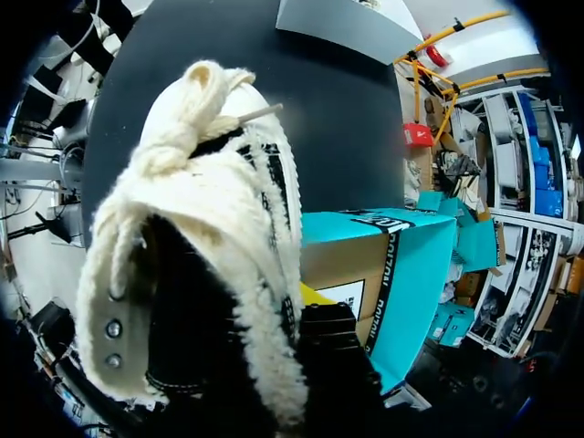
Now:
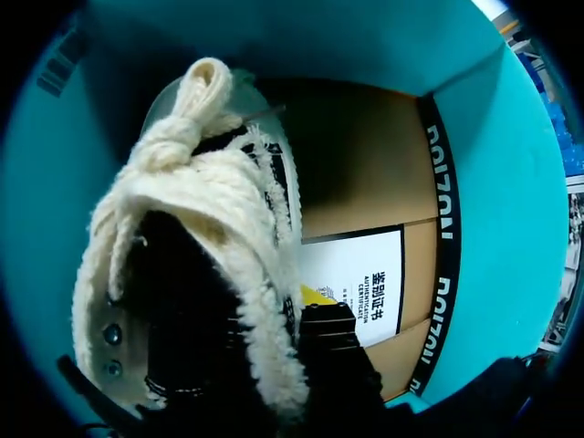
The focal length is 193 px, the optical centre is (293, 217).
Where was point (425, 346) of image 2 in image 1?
[371, 328]
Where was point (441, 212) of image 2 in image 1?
[385, 273]
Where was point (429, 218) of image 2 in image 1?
[378, 274]
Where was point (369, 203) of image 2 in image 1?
[351, 272]
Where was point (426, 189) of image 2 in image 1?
[380, 262]
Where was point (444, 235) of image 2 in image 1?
[384, 283]
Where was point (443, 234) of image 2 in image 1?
[383, 282]
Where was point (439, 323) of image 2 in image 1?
[378, 319]
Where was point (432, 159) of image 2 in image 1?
[387, 247]
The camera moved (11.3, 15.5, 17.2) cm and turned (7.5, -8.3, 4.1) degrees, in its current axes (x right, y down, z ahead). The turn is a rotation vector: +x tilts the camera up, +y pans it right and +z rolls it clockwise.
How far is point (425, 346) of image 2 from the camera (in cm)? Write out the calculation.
In image 1: (371, 328)
Lens distortion: too large to triangulate
Depth ≈ 14.8 cm
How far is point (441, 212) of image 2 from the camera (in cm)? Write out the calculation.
In image 1: (385, 273)
Lens distortion: too large to triangulate
Depth ≈ 15.0 cm
